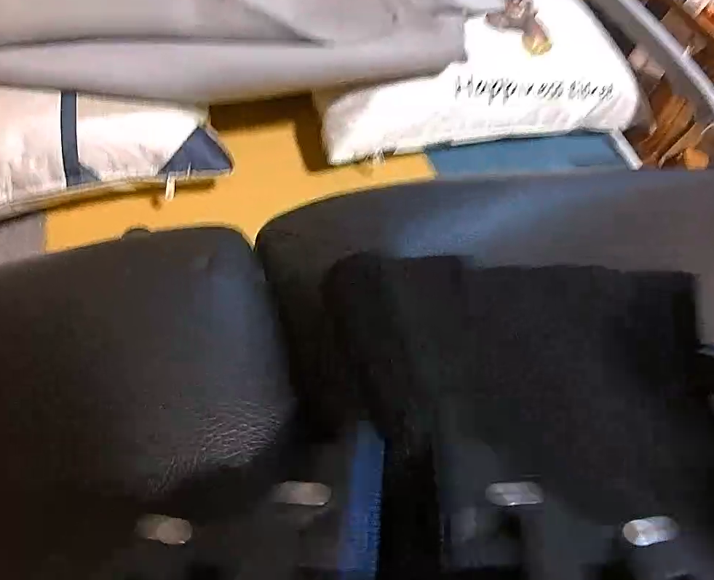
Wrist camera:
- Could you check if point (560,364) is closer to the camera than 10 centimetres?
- Nope.
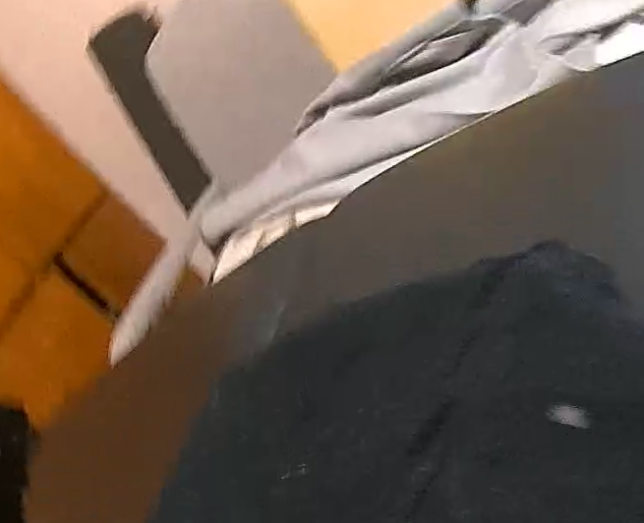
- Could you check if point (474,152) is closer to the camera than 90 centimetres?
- Yep.
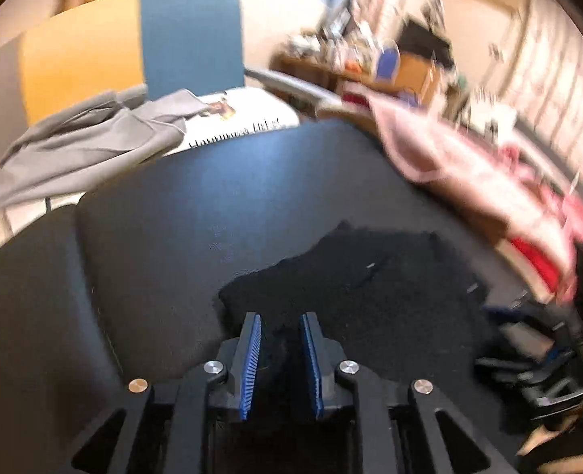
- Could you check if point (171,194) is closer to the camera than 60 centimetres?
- Yep.
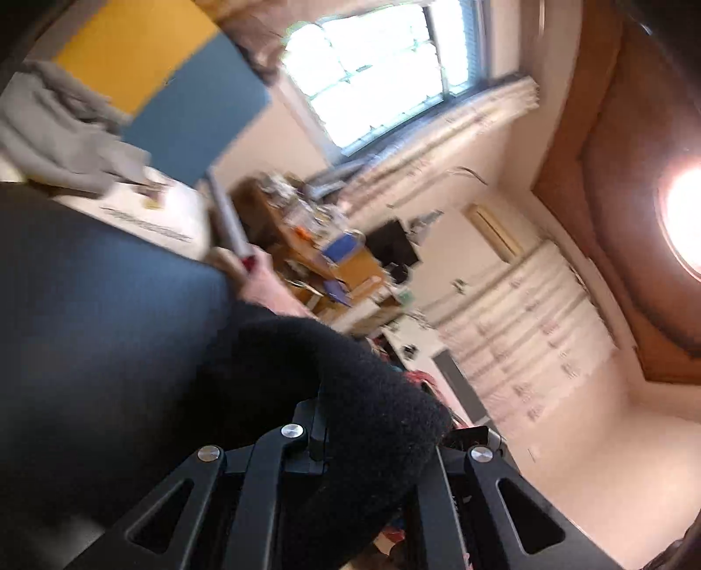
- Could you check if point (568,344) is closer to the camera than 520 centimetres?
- Yep.
